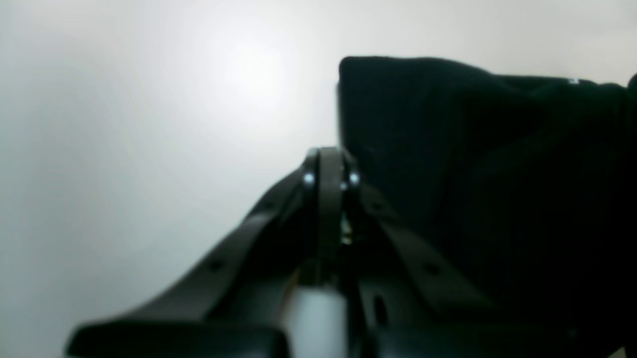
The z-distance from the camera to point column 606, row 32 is 7 inches.
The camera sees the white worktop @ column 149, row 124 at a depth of 5 inches.
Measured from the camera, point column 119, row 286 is 4 inches away.
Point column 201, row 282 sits 2 inches from the camera.
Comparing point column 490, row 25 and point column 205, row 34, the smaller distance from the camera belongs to point column 205, row 34.
